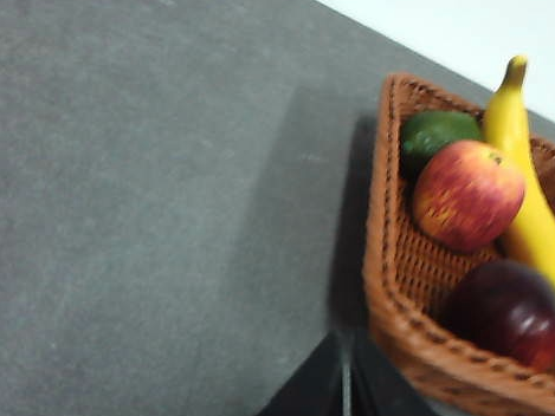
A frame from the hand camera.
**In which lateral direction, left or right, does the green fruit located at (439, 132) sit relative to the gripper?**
right

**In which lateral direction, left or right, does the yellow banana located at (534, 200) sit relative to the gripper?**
right

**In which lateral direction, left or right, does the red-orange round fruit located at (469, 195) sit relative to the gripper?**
right

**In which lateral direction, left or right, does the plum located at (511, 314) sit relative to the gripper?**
right

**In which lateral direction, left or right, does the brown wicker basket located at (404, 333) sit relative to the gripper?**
right

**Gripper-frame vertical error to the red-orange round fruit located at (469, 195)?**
down: 36 mm

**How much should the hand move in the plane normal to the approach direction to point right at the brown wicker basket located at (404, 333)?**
right: 23 mm, down: 55 mm

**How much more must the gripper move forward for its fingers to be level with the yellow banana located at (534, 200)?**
roughly 277 mm

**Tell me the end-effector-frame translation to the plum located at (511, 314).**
right: 81 mm, down: 69 mm, forward: 130 mm

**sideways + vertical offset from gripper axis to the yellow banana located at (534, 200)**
right: 139 mm, down: 58 mm

